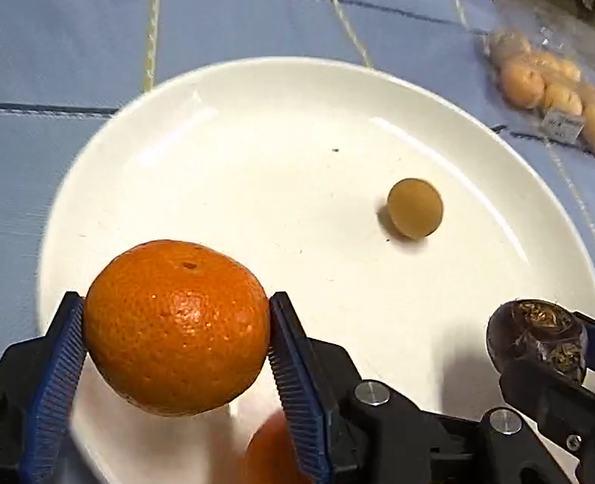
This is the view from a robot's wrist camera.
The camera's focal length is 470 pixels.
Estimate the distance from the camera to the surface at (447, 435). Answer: Looks like 81 mm.
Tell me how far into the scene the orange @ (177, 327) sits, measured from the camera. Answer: The depth is 97 mm.
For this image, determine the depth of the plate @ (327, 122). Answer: I'd estimate 252 mm.
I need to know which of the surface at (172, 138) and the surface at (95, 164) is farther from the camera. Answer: The surface at (172, 138) is further away.
